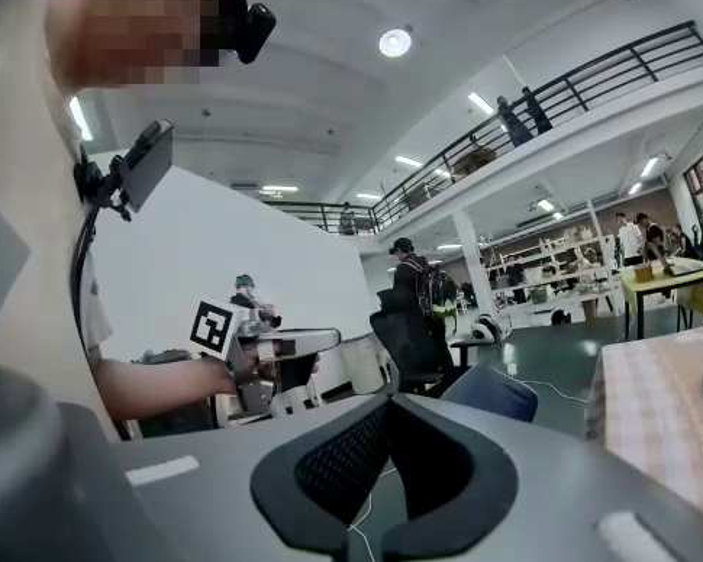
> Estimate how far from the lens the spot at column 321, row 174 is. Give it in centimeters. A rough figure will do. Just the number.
672
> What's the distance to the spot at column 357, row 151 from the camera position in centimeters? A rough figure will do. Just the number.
592
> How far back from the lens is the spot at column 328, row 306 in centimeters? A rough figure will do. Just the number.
299
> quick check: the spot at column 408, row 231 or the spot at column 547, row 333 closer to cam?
spot at column 547, row 333
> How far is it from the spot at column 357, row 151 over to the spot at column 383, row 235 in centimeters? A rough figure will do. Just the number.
278
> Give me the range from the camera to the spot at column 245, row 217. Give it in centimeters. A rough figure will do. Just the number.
269
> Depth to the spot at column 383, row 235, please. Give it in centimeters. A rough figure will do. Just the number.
541
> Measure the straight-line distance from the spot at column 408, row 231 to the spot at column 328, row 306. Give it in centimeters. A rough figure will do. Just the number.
292
